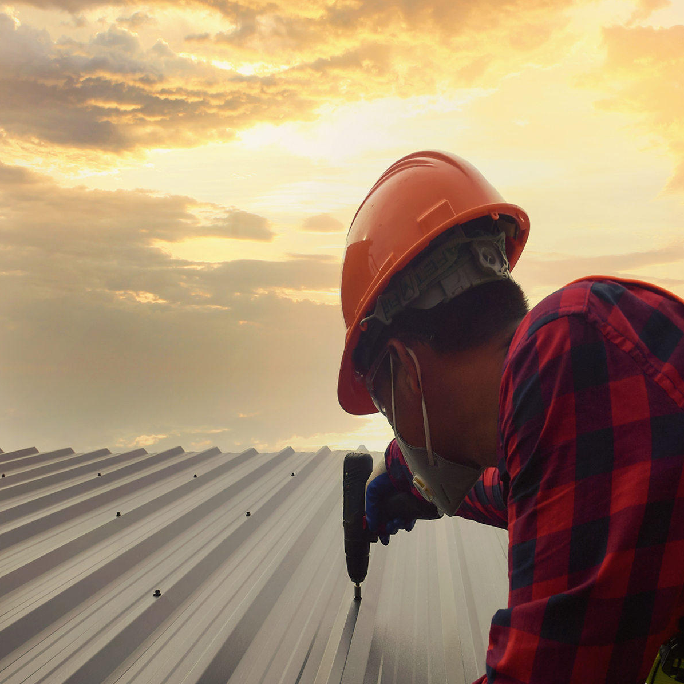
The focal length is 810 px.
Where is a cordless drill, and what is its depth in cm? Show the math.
Position in the image: (357, 517)
Edges: (357, 453), (357, 599)
Apparent size = 599 - 453 = 146 px
Actual size ≈ 23.0 cm
Depth = focal length · actual size / apparent size = 810 · 23.0 / 146 = 127.6 cm
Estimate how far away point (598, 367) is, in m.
0.631
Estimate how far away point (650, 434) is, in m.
0.625
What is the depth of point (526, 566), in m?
0.643
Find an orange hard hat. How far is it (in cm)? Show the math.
Position in the image: (406, 236)
Edges: (337, 399), (462, 159)
Apparent size = √((462 - 337)² + (399 - 159)²) = 271 px
Actual size ≈ 30.2 cm
Depth = focal length · actual size / apparent size = 810 · 30.2 / 271 = 90.3 cm
